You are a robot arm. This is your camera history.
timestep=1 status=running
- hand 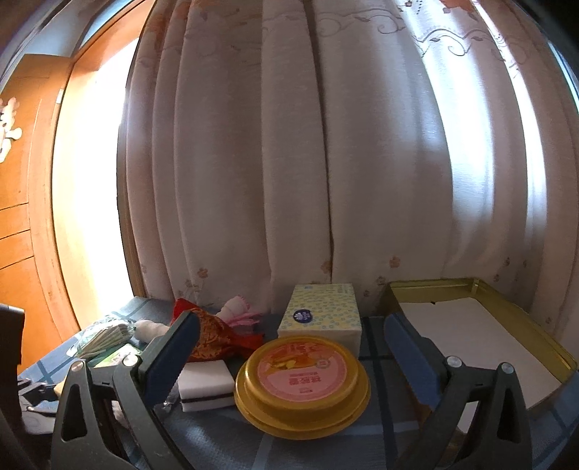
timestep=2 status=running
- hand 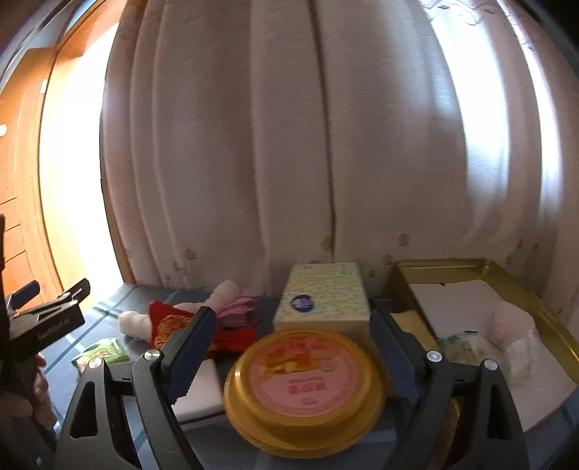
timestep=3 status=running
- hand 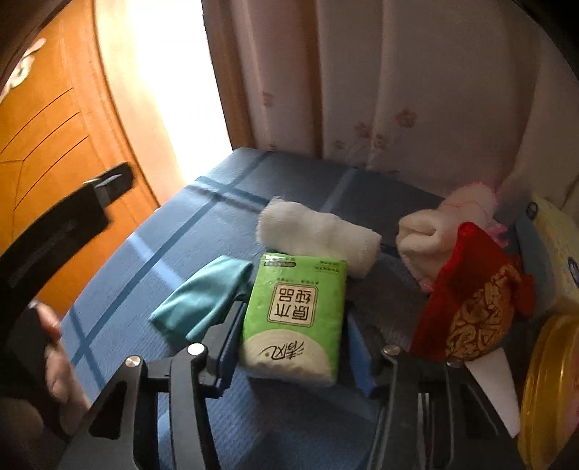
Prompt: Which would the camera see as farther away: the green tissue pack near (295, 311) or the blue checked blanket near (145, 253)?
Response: blue checked blanket

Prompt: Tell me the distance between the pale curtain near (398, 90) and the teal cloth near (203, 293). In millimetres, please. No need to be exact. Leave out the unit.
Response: 202

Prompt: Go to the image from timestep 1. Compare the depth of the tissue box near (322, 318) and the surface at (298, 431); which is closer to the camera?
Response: surface at (298, 431)

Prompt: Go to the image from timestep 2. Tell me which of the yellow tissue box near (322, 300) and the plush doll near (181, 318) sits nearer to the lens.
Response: plush doll

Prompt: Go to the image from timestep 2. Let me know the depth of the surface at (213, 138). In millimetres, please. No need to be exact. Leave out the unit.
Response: 240

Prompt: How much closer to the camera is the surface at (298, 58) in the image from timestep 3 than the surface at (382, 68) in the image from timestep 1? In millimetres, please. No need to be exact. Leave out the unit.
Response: 78

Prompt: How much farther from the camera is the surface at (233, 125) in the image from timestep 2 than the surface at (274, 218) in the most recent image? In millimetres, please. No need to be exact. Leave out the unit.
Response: 99

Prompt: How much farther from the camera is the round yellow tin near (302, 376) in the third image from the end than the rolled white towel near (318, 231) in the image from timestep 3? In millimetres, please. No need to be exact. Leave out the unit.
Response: 30

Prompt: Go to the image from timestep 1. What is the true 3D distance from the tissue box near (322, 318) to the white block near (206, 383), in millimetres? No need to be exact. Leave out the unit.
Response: 145

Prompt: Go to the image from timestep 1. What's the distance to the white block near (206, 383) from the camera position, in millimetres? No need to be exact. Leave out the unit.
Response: 170

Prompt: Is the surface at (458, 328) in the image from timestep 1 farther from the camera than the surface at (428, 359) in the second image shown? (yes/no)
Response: yes

